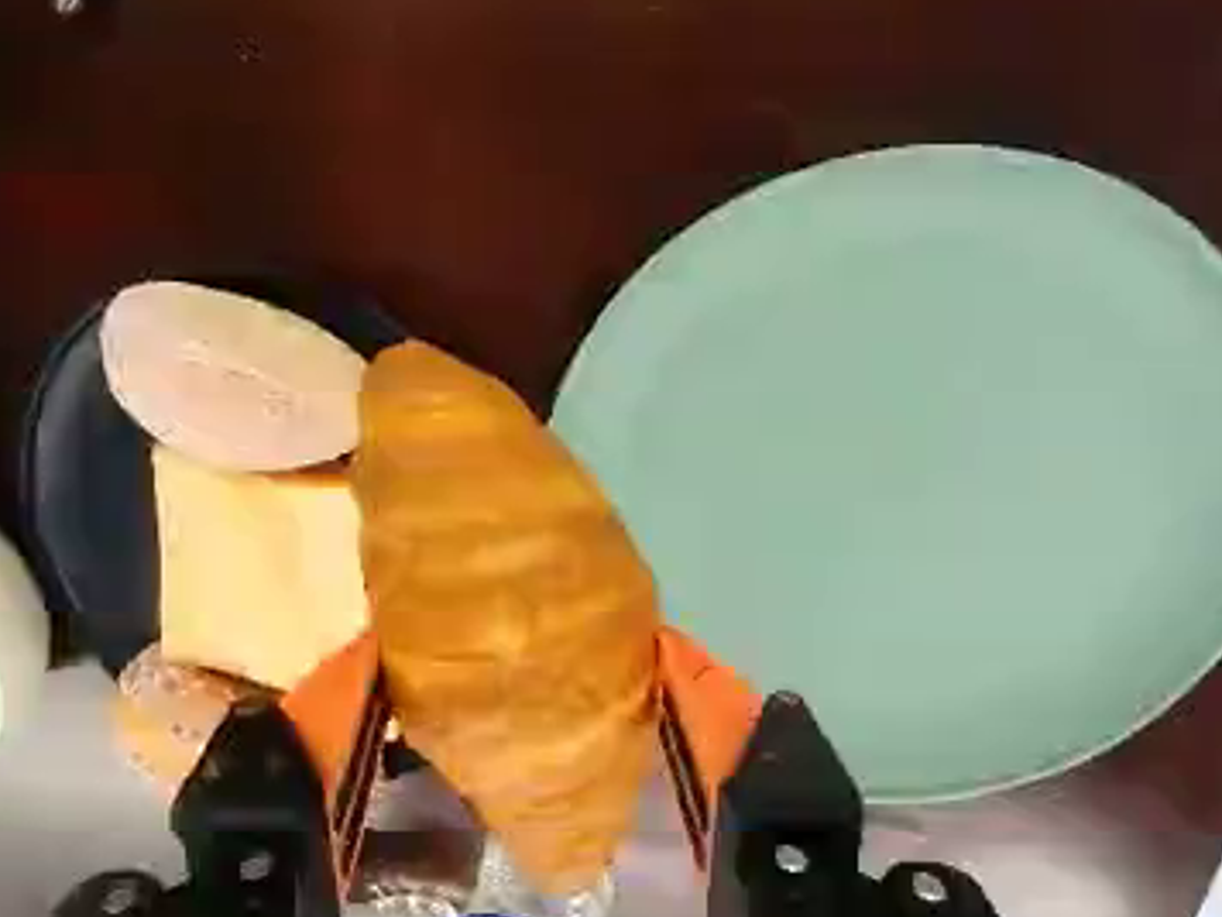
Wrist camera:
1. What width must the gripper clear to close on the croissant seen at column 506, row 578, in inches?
2
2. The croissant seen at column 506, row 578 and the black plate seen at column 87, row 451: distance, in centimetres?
30
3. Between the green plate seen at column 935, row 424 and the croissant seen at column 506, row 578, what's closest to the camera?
croissant
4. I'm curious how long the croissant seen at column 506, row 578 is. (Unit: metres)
0.13
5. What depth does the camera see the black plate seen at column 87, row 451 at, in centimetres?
38
